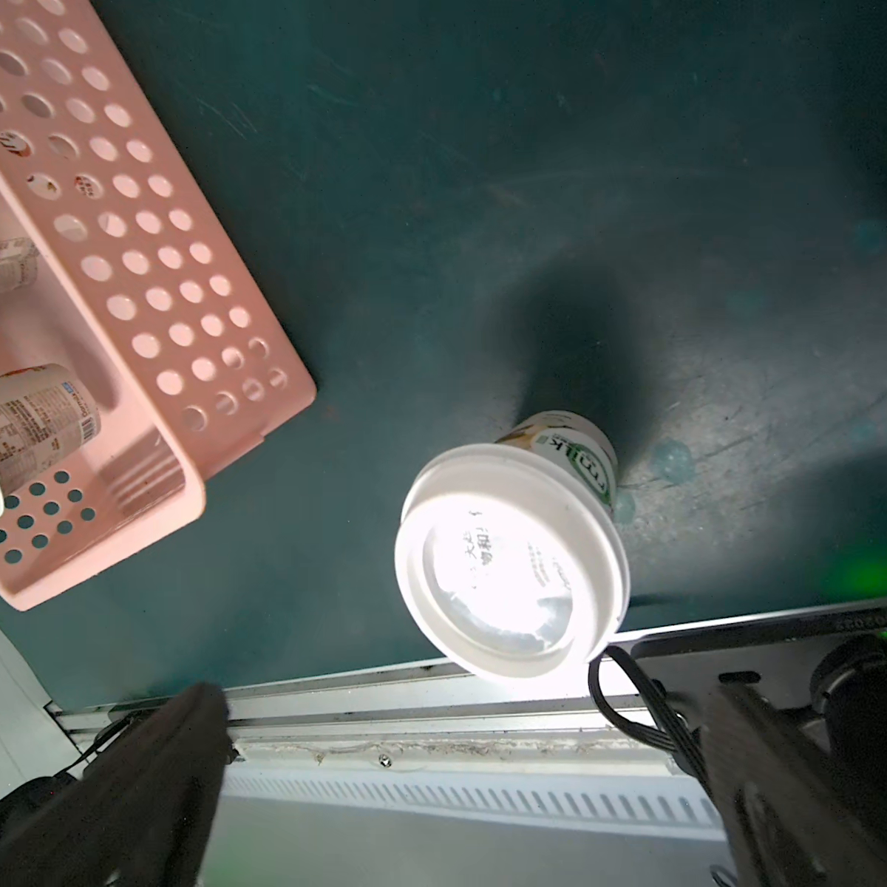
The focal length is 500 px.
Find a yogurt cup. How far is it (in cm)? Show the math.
Pixel: (508, 556)
Edges: (497, 440), (524, 679)
Apparent span = √((524 - 497)² + (679 - 440)²) = 241 px
Actual span ≈ 6.8 cm
Distance = focal length × actual span / apparent span = 500 × 6.8 / 241 = 14.1 cm
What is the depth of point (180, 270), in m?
0.198
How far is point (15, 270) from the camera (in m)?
0.262
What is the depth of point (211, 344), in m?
0.199
